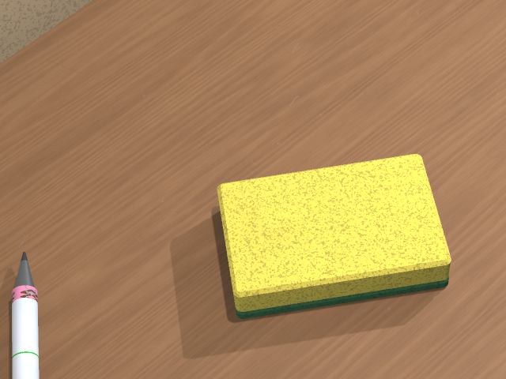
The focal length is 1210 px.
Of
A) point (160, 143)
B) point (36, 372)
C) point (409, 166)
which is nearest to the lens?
point (36, 372)

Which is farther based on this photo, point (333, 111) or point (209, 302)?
point (333, 111)

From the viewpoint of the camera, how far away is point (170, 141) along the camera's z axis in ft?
2.24

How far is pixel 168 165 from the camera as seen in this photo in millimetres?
672

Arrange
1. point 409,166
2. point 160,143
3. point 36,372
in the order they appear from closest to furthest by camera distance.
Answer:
point 36,372 < point 409,166 < point 160,143

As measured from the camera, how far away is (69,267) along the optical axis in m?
0.64

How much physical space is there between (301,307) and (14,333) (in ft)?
0.47

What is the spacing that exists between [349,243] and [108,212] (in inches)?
5.40

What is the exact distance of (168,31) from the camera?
734mm

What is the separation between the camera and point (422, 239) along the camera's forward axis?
0.60 m

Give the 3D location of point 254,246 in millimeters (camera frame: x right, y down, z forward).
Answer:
(1, 29, 608)

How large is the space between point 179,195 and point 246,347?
102 millimetres

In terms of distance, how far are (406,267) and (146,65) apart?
0.710 feet

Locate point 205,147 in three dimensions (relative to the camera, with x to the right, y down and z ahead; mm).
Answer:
(-26, -24, 678)

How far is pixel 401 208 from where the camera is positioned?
2.019ft

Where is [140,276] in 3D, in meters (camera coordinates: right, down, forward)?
(-0.059, 0.045, 0.630)

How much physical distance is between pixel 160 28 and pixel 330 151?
14.0 cm

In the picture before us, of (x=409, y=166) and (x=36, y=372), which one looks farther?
(x=409, y=166)

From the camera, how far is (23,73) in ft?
2.36

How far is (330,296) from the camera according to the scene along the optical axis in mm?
604

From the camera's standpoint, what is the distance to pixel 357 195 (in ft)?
2.04

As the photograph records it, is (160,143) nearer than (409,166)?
No

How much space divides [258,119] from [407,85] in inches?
3.49
